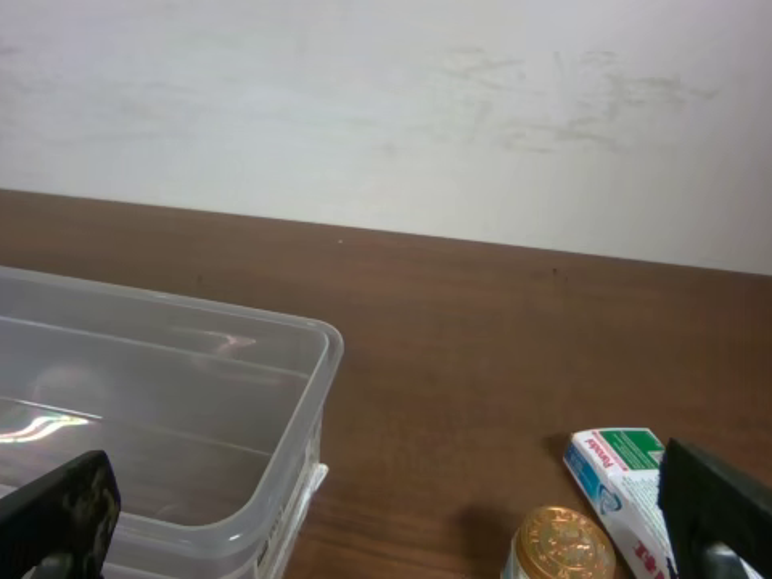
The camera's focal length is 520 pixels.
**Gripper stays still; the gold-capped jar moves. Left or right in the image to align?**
left

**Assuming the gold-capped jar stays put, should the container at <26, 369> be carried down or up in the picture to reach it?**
down

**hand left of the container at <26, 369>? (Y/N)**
N

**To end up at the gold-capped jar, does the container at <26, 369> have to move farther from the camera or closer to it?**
closer

